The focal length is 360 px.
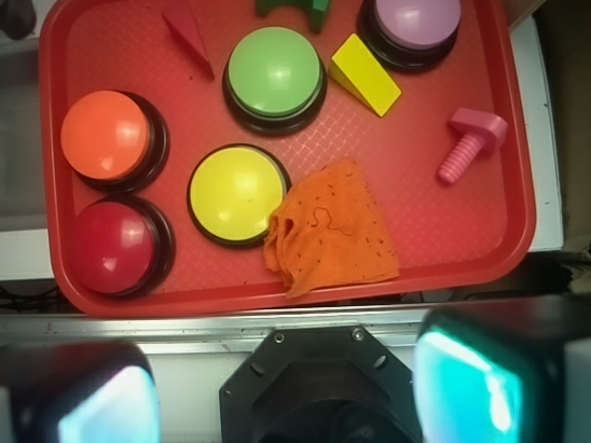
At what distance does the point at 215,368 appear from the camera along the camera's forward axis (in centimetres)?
30.5

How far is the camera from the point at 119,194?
1.020ft

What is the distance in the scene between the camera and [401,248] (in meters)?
0.32

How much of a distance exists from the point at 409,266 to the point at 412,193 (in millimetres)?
66

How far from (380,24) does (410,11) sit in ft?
0.09

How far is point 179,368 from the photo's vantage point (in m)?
0.30

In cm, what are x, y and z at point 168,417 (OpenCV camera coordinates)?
(-11.4, 17.6, 30.4)

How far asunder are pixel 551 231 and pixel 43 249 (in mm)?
500

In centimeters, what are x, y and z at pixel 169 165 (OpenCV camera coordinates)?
(-11.3, -5.1, 31.9)

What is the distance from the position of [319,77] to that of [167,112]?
0.457 feet

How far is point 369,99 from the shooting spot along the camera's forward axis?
313mm

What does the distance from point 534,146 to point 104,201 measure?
409 mm

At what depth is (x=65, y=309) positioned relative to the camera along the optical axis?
324mm

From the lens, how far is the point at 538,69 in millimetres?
352

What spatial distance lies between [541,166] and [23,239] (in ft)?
1.69

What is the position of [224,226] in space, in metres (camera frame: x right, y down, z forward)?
(-0.059, 0.004, 0.295)

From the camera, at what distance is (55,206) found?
305 mm

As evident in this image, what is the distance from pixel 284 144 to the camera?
320mm
